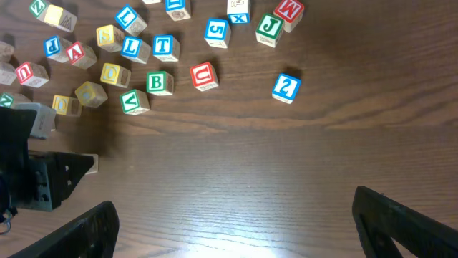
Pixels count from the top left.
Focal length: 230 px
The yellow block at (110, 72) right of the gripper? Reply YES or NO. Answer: NO
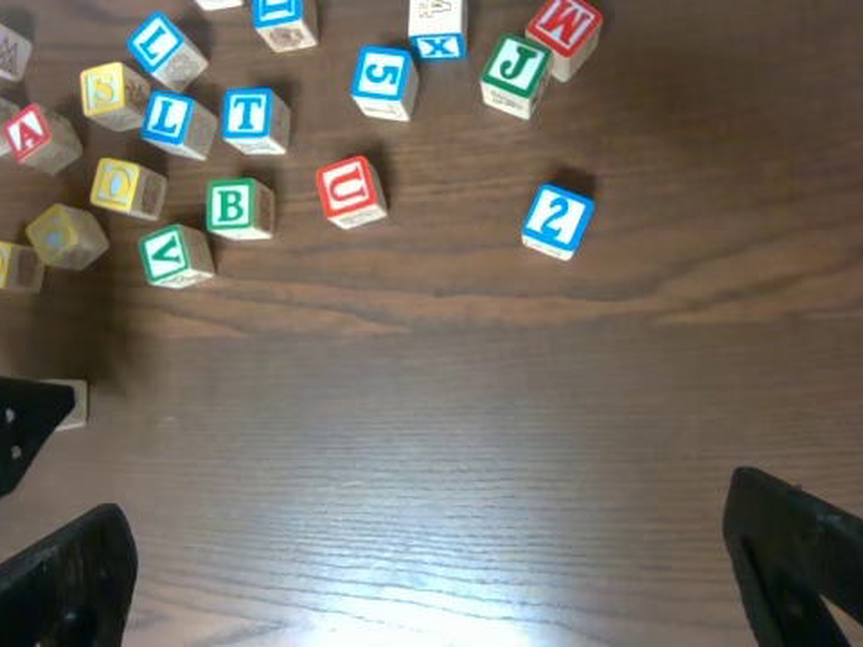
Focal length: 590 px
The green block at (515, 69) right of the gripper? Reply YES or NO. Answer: YES
